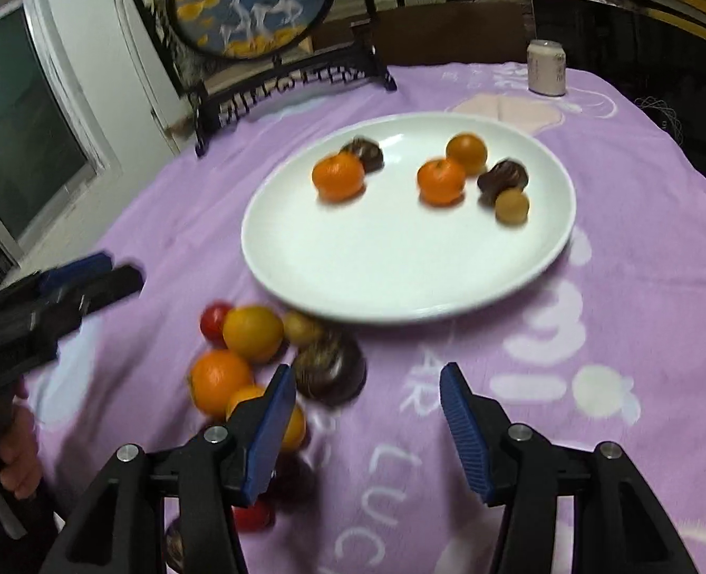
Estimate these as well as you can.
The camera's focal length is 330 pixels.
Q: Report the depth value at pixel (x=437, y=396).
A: About 156 mm.
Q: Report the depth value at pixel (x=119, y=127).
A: About 1004 mm.
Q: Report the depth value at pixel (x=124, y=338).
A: About 244 mm.
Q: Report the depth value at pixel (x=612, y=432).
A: About 109 mm.
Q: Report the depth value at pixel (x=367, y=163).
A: About 286 mm.
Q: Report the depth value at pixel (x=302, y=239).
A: About 257 mm.
